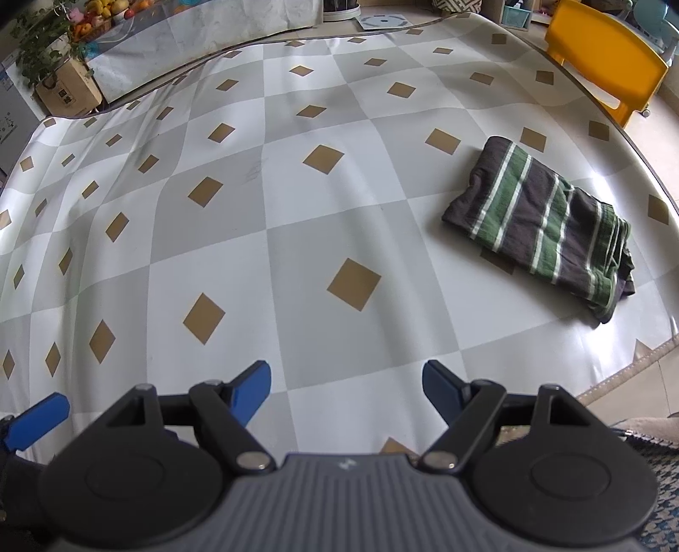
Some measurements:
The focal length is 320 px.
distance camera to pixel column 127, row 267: 36.5 centimetres
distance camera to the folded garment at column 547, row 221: 33.1 centimetres
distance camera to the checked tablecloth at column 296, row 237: 35.7 centimetres
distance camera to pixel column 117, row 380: 30.4 centimetres
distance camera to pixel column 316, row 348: 30.6 centimetres
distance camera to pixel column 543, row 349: 28.4 centimetres
